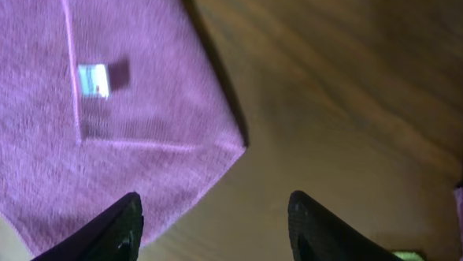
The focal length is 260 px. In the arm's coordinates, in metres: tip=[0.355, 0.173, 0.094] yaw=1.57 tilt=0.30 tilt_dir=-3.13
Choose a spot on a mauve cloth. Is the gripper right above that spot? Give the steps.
Mauve cloth: at (55, 159)
Spot straight below the gripper: (212, 145)
Gap right in the image ≈ -0.126 m
Gap up in the image ≈ -0.013 m
Image right, in the arm's axes = (cos(yaw), sin(yaw)) = (cos(1.57), sin(1.57)) = (0.001, 1.000)
Image up, in the arm's axes = (-sin(yaw), cos(yaw)) = (-1.000, 0.001)
Move = gap right · image right + gap up · image up = -0.126 · (0.001, 1.000) + (-0.013) · (-1.000, 0.001) = (0.013, -0.126) m
Goal = tip + move = (0.355, 0.173) + (0.013, -0.126) = (0.368, 0.047) m
Distance to move = √(0.013² + (-0.126)²) = 0.127 m
Lined up (within 0.02 m)? 0.127 ≥ 0.02, so no
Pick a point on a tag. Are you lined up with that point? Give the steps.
Tag: at (94, 75)
Spot straight below the gripper: (212, 145)
Gap right in the image ≈ -0.089 m
Gap up in the image ≈ 0.054 m
Image right, in the arm's axes = (cos(yaw), sin(yaw)) = (cos(1.57), sin(1.57)) = (0.001, 1.000)
Image up, in the arm's axes = (-sin(yaw), cos(yaw)) = (-1.000, 0.001)
Move = gap right · image right + gap up · image up = -0.089 · (0.001, 1.000) + 0.054 · (-1.000, 0.001) = (-0.054, -0.089) m
Goal = tip + move = (0.355, 0.173) + (-0.054, -0.089) = (0.301, 0.084) m
Distance to move = √((-0.054)² + (-0.089)²) = 0.104 m
Lined up (within 0.02 m)? 0.104 ≥ 0.02, so no
